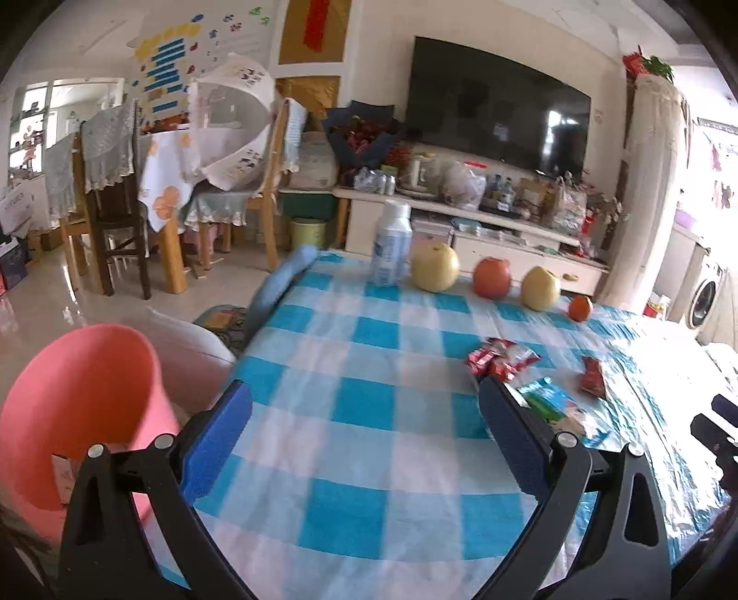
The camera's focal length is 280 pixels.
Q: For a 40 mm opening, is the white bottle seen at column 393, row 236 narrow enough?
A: No.
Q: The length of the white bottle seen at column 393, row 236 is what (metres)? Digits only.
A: 0.136
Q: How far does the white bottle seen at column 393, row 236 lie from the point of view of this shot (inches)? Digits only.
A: 16.6
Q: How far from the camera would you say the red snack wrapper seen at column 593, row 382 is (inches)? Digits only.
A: 10.4
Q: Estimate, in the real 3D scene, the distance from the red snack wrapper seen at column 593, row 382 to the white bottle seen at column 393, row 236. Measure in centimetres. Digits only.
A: 35.8
